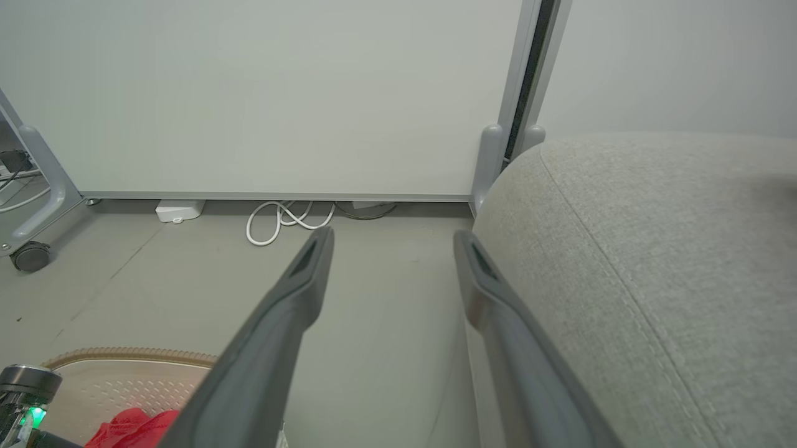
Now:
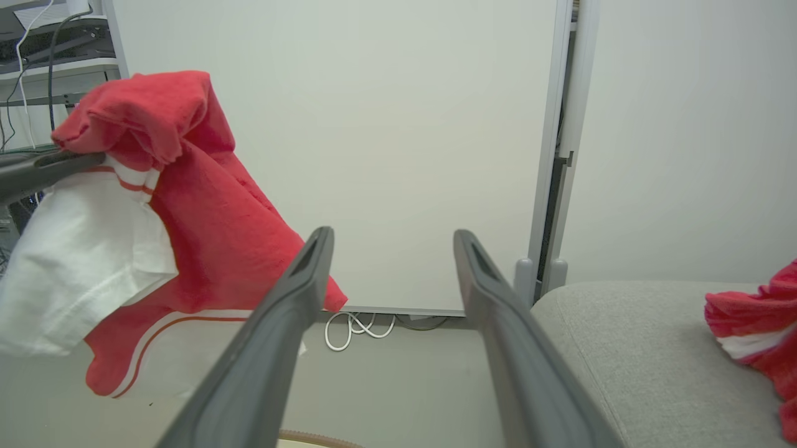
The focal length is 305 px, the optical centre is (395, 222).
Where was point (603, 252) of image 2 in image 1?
[591, 117]
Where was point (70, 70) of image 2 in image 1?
out of view
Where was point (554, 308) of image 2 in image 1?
[537, 165]
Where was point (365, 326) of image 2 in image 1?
[297, 217]
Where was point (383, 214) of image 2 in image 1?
[299, 57]
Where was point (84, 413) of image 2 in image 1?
out of view
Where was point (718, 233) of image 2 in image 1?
[730, 96]
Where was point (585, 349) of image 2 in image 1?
[591, 217]
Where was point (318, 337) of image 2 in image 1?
[239, 232]
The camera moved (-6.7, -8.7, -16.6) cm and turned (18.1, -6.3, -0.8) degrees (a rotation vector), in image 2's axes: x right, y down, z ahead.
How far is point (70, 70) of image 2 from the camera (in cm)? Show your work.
Match in image 1: out of view, so can't triangulate
Depth: about 74.6 cm
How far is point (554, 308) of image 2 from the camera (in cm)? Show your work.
Match in image 1: (537, 165)
Lens distortion: small
Corrected for the turn = (537, 165) rotated by (-18.1, 6.3, 0.8) degrees = (579, 264)
Shift in y = 264 - 308 = -44 px
Pixels from centre = 264 - 222 = 42 px
Depth = (focal length * move down - pixels from centre * move ahead) / shift = (305 * (-8.7) - 42 * (-16.6)) / (-44) = (-2653.5 - (-697.2)) / (-44) = -1956.3 / (-44) = 44.5 cm
